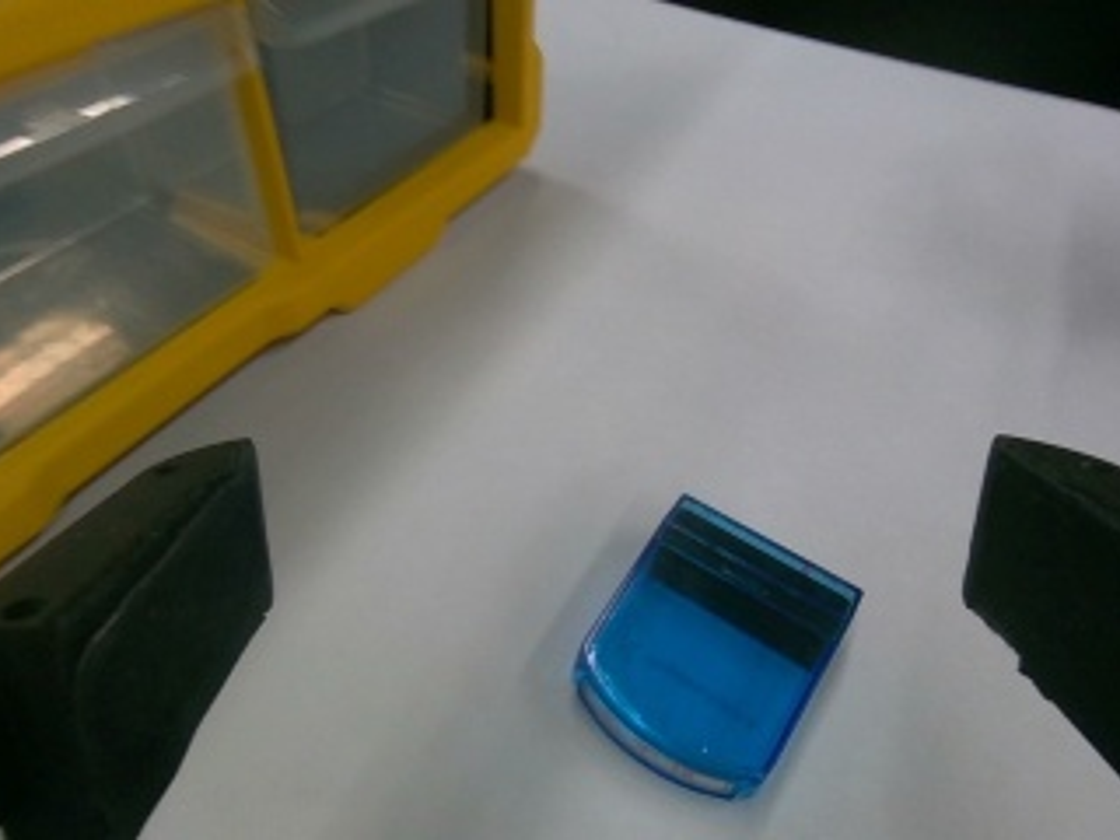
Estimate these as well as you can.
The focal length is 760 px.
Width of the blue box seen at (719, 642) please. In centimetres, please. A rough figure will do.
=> Around 5 centimetres, I'd say.
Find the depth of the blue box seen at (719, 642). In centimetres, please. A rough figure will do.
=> Around 18 centimetres.
